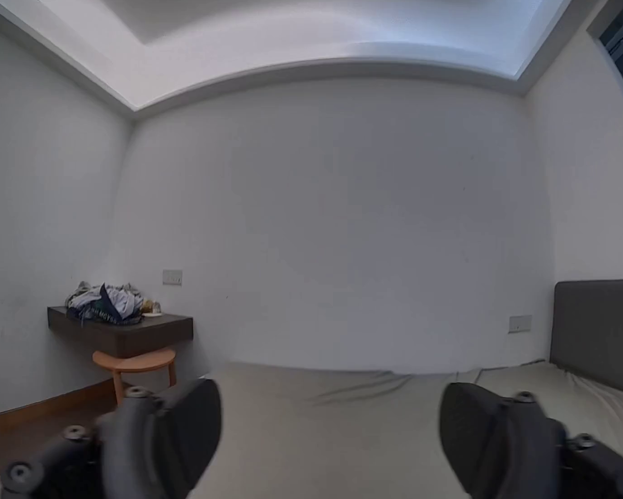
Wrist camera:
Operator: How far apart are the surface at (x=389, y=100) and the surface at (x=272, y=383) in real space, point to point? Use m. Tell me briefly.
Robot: Straight-line distance, the surface at (x=389, y=100) to the surface at (x=272, y=383): 1.79 meters.
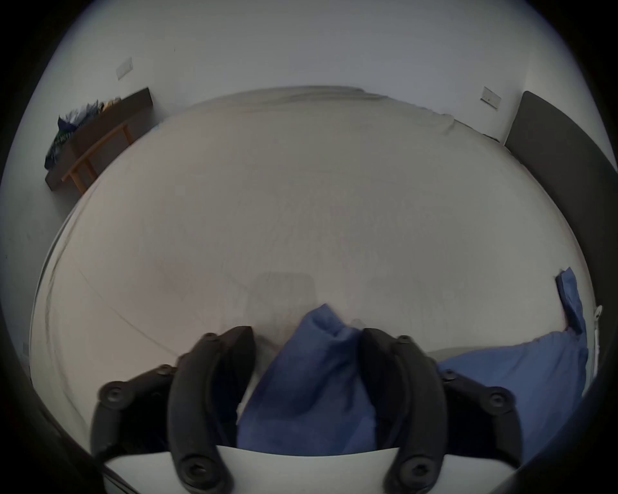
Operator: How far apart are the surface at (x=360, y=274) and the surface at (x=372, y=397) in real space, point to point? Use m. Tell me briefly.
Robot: Straight-line distance, the surface at (x=360, y=274) to the surface at (x=372, y=397): 0.09 meters.
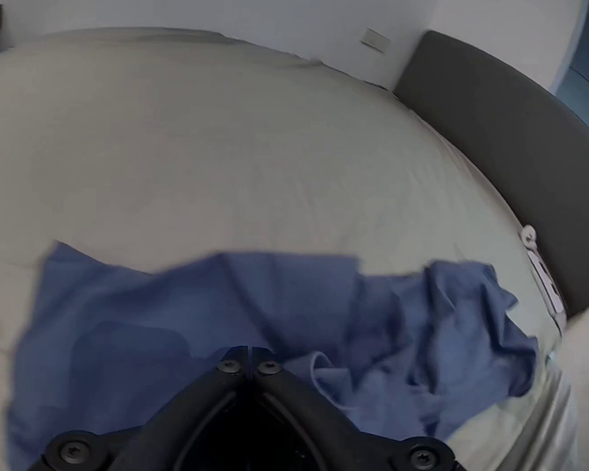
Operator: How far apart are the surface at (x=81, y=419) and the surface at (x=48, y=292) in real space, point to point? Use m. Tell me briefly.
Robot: Straight-line distance, the surface at (x=81, y=419) to the surface at (x=48, y=292): 0.08 meters.
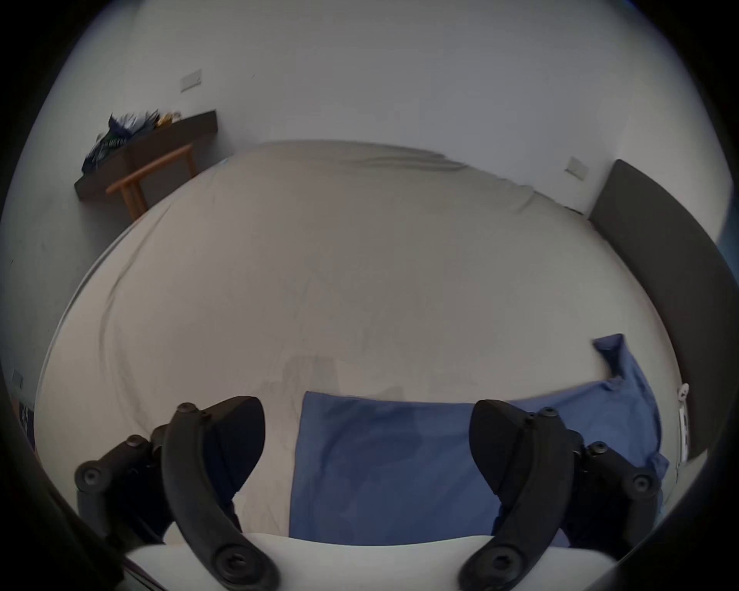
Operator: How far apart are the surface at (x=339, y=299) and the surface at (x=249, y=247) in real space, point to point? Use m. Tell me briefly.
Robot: Straight-line distance, the surface at (x=339, y=299) to the surface at (x=249, y=247): 0.18 meters.
